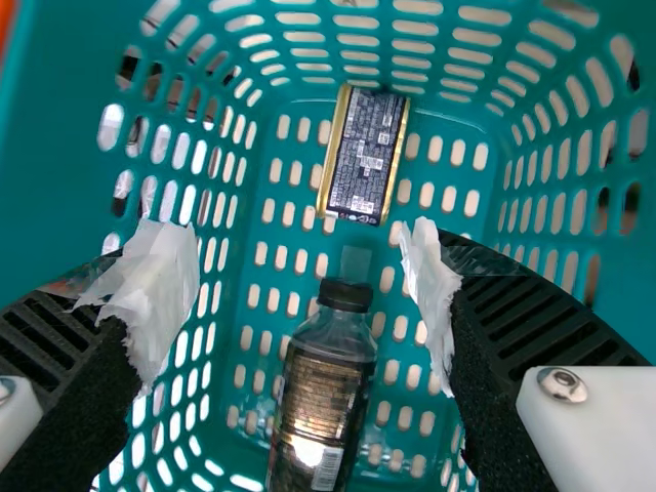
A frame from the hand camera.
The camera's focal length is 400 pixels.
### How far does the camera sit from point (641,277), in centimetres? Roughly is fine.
15

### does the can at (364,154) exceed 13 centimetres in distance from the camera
Yep

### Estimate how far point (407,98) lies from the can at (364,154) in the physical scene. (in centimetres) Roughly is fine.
5

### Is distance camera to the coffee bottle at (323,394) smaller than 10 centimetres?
Nope

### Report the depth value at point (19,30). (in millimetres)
150

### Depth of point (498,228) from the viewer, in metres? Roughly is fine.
0.29

